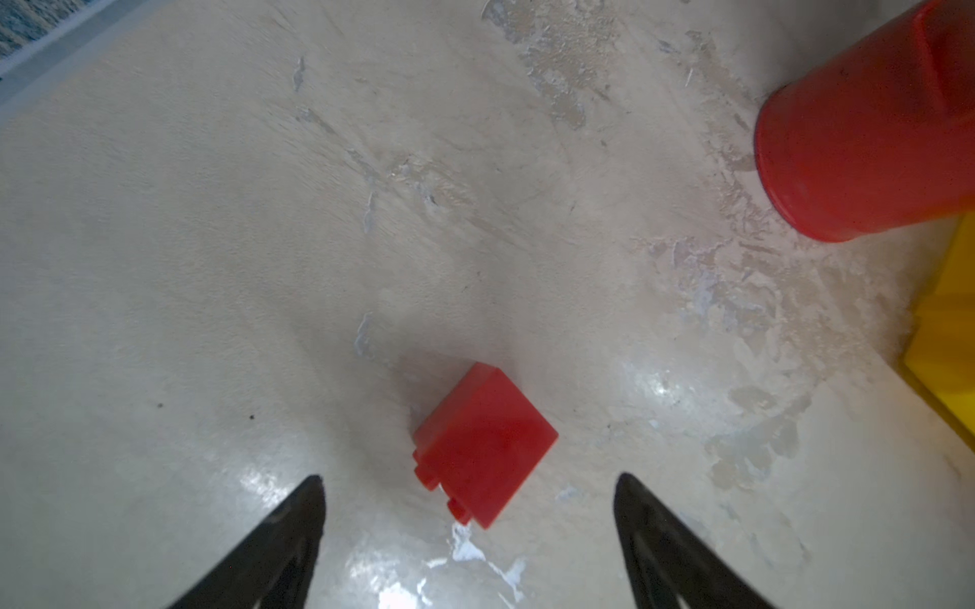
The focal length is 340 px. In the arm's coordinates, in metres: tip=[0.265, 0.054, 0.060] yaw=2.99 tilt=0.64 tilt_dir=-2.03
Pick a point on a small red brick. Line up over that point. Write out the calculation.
Small red brick: pixel (484, 444)
Spot straight below the gripper: (453, 467)
Error right in the image ≈ 0.011 m
Error up in the image ≈ 0.006 m
Image right, in the arm's axes = (cos(yaw), sin(yaw)) = (cos(2.99), sin(2.99)) = (-0.989, 0.151)
Image up, in the arm's axes = (-sin(yaw), cos(yaw)) = (-0.151, -0.989)
Move = error right * image right + error up * image up = 0.011 * (-0.989, 0.151) + 0.006 * (-0.151, -0.989) = (-0.012, -0.004) m
Goal = tip + move = (0.265, 0.054) + (-0.012, -0.004) = (0.253, 0.050) m
Length of the move = sqrt((-0.012)^2 + (-0.004)^2) = 0.013 m
Lined up to begin with (within 0.02 m)? 0.013 < 0.02, so yes
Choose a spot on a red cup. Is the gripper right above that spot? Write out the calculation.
Red cup: pixel (866, 142)
Spot straight below the gripper: (453, 467)
Error right in the image ≈ 0.178 m
Error up in the image ≈ 0.117 m
Image right, in the arm's axes = (cos(yaw), sin(yaw)) = (cos(2.99), sin(2.99)) = (-0.989, 0.151)
Image up, in the arm's axes = (-sin(yaw), cos(yaw)) = (-0.151, -0.989)
Move = error right * image right + error up * image up = 0.178 * (-0.989, 0.151) + 0.117 * (-0.151, -0.989) = (-0.194, -0.089) m
Goal = tip + move = (0.265, 0.054) + (-0.194, -0.089) = (0.071, -0.035) m
Length of the move = sqrt((-0.194)^2 + (-0.089)^2) = 0.213 m
Lined up (within 0.02 m)? 0.213 >= 0.02, so no
